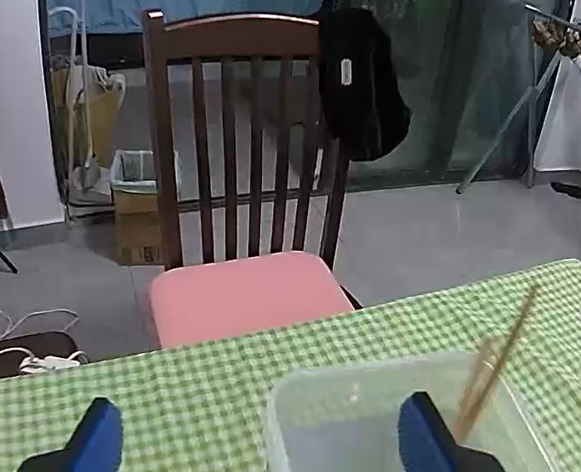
> Which is farther away in this picture, the spot at pixel column 60, row 292 or the spot at pixel column 379, row 207?
The spot at pixel column 379, row 207
> Which is farther away in this picture, the spot at pixel column 90, row 332 or the spot at pixel column 178, row 351?
The spot at pixel column 90, row 332
> Which is farther away in this picture, the spot at pixel column 130, row 446 or the spot at pixel column 358, row 401?
The spot at pixel column 130, row 446
> Please report the distance between the lens and the spot at pixel column 346, row 207.
Around 2.20 meters
> Straight-line distance, the spot at pixel column 90, row 332 to the spot at pixel column 358, row 401?
Around 1.35 meters
